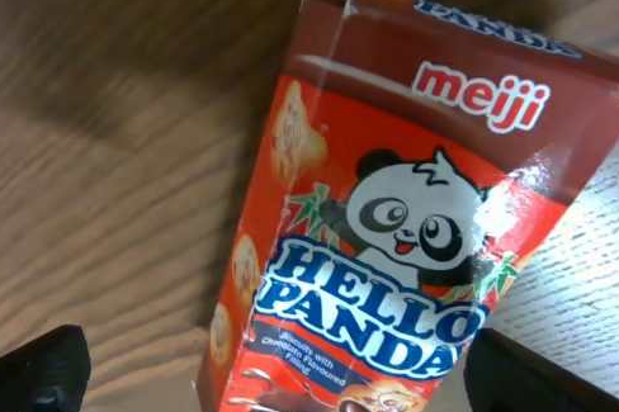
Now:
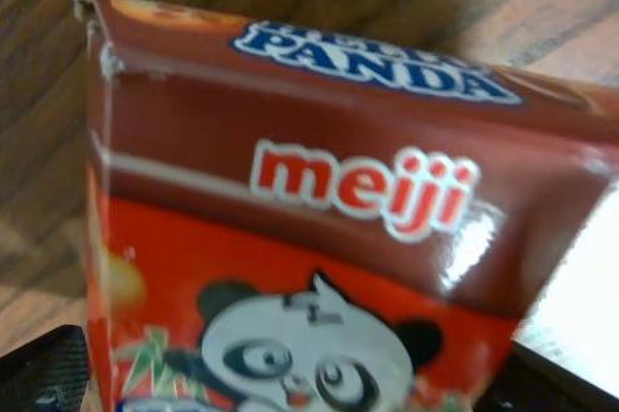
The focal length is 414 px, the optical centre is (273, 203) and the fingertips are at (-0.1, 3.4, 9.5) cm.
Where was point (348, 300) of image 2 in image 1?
[455, 171]
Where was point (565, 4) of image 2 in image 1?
out of view
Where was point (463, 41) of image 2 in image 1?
[548, 31]
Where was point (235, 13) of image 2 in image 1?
out of view
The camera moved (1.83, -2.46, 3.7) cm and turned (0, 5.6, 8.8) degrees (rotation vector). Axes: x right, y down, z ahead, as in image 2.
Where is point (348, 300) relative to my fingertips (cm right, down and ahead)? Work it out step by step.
Match in image 1: (455, 171)
Lens distortion: small
With the camera's turn undone = (455, 171) rotated by (0, -5.6, -8.8) degrees = (402, 149)
Parallax in y = 149 - 300 = -151 px
Pixels from centre = 149 - 203 = -54 px
Depth = (focal length · move down - pixels from centre · move ahead) / parallax = (414 · (-2.46) - (-54) · 3.7) / (-151) = (-1018.44 - (-199.8)) / (-151) = -818.64 / (-151) = 5.4 cm
Right of the camera = (x - centre x) · depth / focal length = (348 - 273) · 5.4 / 414 = 1.0 cm
Down from the camera = (y - centre y) · depth / focal length = (300 - 203) · 5.4 / 414 = 1.3 cm
From the fingertips = (right, down, depth) - fingertips = (1.0, 1.3, 5.4) - (-0.1, 3.4, 9.5) = (1.1, -2.1, -4.1) cm
Between the fingers? no
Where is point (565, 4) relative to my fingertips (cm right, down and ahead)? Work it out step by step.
Match in image 1: out of view, so can't triangulate
Depth by eye ≈ 7.6 cm
Right of the camera = (x - centre x) · depth / focal length = (565 - 273) · 7.6 / 414 = 5.4 cm
Down from the camera = (y - centre y) · depth / focal length = (4 - 203) · 7.6 / 414 = -3.7 cm
From the fingertips = (right, down, depth) - fingertips = (5.4, -3.7, 7.6) - (-0.1, 3.4, 9.5) = (5.5, -7.1, -1.9) cm
Between the fingers? no
